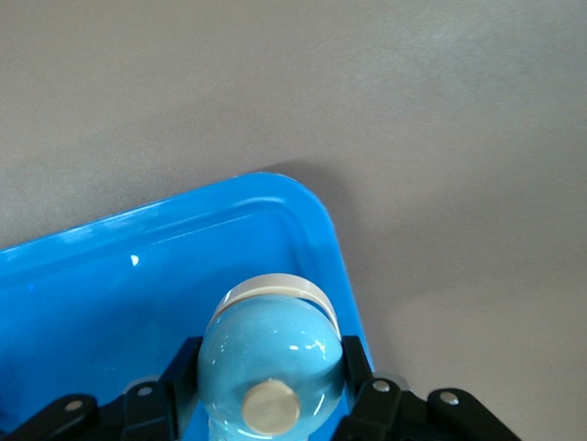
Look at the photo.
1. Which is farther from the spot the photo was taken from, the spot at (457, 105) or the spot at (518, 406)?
The spot at (518, 406) is further.
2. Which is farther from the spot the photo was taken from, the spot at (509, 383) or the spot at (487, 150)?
The spot at (509, 383) is further.
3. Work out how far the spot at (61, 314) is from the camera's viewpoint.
I'd estimate 0.224 m.
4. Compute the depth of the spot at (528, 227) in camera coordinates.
Looks like 0.208 m.
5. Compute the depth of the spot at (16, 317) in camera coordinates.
Maybe 0.225 m.
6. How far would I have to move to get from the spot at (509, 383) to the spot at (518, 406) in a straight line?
Roughly 0.019 m.
